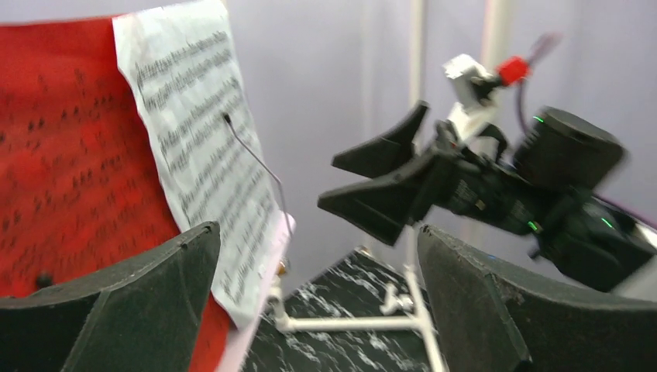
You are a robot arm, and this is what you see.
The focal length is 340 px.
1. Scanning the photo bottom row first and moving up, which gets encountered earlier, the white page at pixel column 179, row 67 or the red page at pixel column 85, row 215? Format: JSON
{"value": "the red page"}
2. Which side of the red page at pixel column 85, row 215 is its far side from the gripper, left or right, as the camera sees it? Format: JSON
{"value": "left"}
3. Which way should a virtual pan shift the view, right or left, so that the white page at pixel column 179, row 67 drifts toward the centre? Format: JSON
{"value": "left"}
